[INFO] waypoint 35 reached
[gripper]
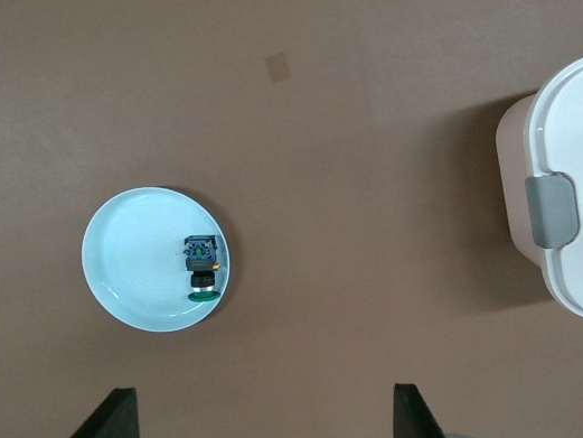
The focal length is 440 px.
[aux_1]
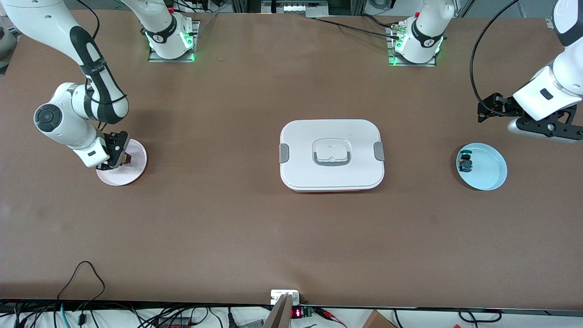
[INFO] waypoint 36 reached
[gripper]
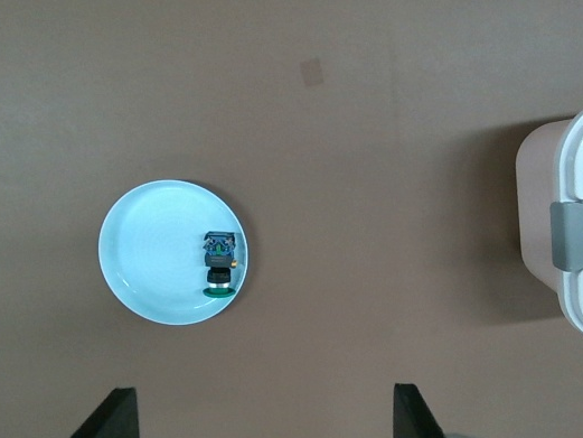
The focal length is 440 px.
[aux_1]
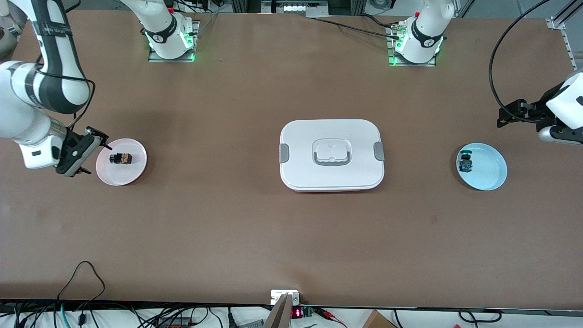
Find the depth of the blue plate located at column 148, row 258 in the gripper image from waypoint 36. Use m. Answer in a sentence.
The distance between the camera and the blue plate located at column 148, row 258 in the gripper image from waypoint 36 comes out to 0.551 m.

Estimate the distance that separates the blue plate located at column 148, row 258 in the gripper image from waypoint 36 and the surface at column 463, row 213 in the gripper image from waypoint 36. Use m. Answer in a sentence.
distance from the blue plate located at column 148, row 258 in the gripper image from waypoint 36 to the surface at column 463, row 213 in the gripper image from waypoint 36 is roughly 0.401 m

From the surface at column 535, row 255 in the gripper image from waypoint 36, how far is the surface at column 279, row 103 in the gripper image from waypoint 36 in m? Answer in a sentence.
The distance from the surface at column 535, row 255 in the gripper image from waypoint 36 to the surface at column 279, row 103 in the gripper image from waypoint 36 is 0.342 m.

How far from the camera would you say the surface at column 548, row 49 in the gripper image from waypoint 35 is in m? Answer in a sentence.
As far as I can tell, the surface at column 548, row 49 in the gripper image from waypoint 35 is 0.488 m from the camera.

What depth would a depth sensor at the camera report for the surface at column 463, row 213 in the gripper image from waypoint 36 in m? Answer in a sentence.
In camera coordinates, the surface at column 463, row 213 in the gripper image from waypoint 36 has a depth of 0.538 m.

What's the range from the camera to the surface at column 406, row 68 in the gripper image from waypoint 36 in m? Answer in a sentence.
The scene depth at the surface at column 406, row 68 in the gripper image from waypoint 36 is 0.508 m.

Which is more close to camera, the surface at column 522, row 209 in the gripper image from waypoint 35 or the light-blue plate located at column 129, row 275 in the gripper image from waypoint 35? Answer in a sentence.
Comparing the surface at column 522, row 209 in the gripper image from waypoint 35 and the light-blue plate located at column 129, row 275 in the gripper image from waypoint 35, the smaller distance from the camera belongs to the surface at column 522, row 209 in the gripper image from waypoint 35.

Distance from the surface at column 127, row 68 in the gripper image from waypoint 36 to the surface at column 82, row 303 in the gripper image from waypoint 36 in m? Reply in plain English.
Straight-line distance, the surface at column 82, row 303 in the gripper image from waypoint 36 to the surface at column 127, row 68 in the gripper image from waypoint 36: 0.302 m.

